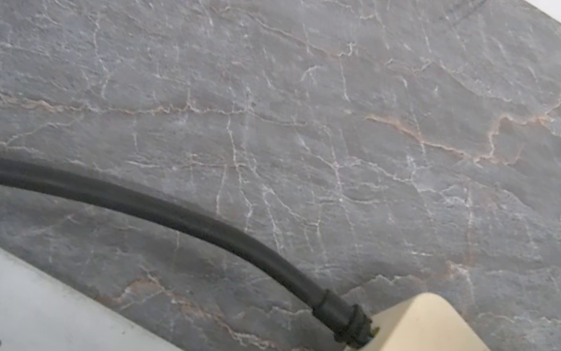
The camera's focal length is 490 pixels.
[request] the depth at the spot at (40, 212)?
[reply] 5.6 in
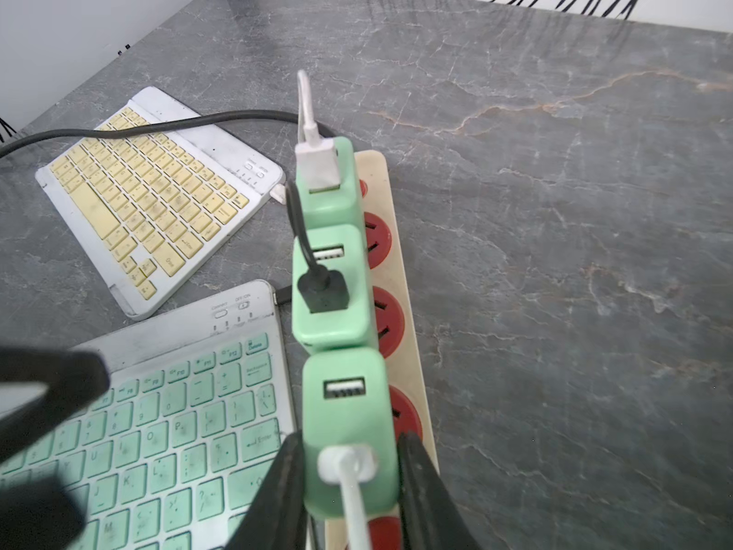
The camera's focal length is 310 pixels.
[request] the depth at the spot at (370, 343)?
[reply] 4.0 in
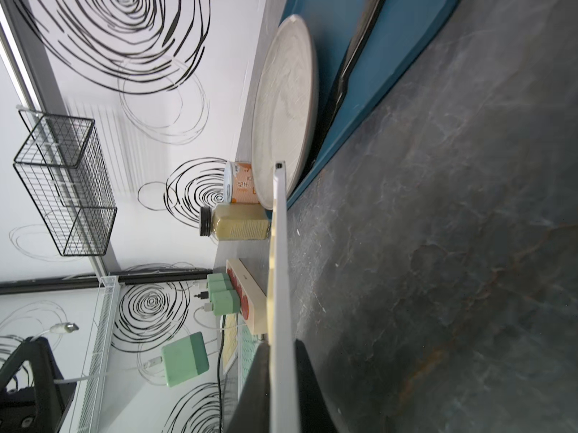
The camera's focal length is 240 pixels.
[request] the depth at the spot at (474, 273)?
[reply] 4.7 in
